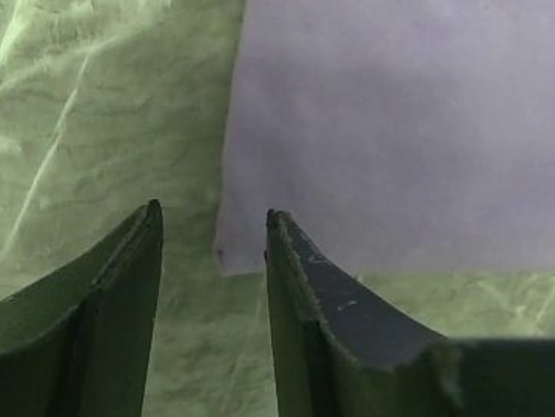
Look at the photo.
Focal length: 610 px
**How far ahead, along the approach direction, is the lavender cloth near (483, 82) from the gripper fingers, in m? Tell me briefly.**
Approx. 0.059 meters.

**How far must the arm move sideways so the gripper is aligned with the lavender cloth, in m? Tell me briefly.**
About 0.084 meters right, I think.

